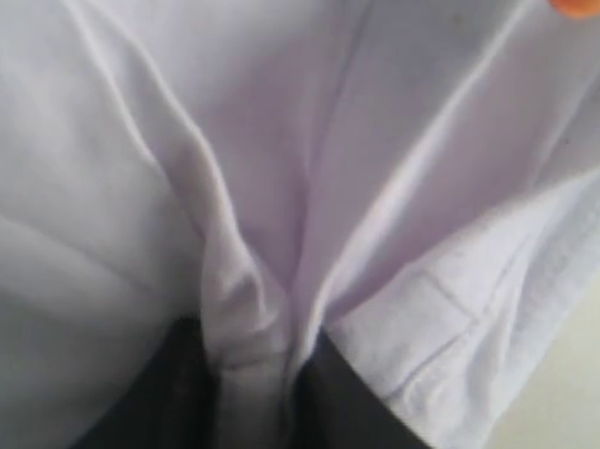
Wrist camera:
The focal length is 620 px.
**How far does the camera sit from the white cloth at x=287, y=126? No need to be exact.**
I'd say 0.12 m.

**With depth held fixed, what translation aligns the gripper with the white cloth? No need to be exact.**
0.01 m right and 0.04 m up should do it.

